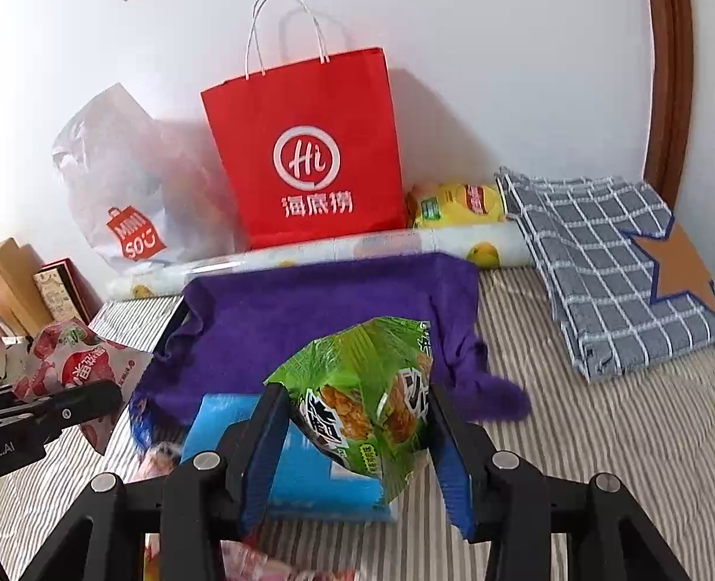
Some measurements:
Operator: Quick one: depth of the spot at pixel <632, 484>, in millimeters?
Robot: The spot at pixel <632, 484> sits about 194 mm away.
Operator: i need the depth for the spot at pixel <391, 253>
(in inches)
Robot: The depth is 17.0 in.
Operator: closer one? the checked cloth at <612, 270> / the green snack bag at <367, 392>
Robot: The green snack bag sits closer.
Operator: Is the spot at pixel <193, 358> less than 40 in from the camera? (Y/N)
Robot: Y
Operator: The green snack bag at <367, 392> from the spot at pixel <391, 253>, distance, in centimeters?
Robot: Somewhere around 34.5 cm.
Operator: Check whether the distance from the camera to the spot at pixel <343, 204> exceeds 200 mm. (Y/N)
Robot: Y
